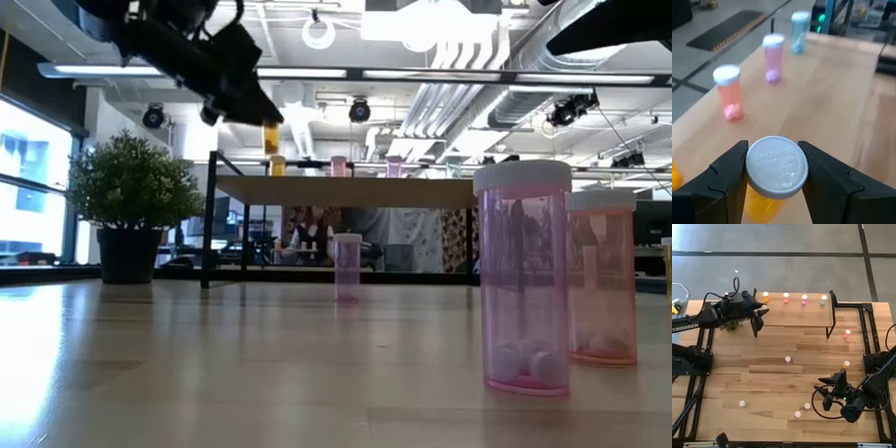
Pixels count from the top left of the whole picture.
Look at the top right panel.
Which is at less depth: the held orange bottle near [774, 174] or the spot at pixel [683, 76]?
the held orange bottle near [774, 174]
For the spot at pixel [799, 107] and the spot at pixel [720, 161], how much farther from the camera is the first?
roughly 19.0 cm
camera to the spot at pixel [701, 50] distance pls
roughly 237.1 cm
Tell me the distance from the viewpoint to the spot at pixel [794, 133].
roughly 23.4 cm
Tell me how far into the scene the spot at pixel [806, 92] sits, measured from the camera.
roughly 28.9 cm
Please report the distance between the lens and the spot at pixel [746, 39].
roughly 260.2 cm
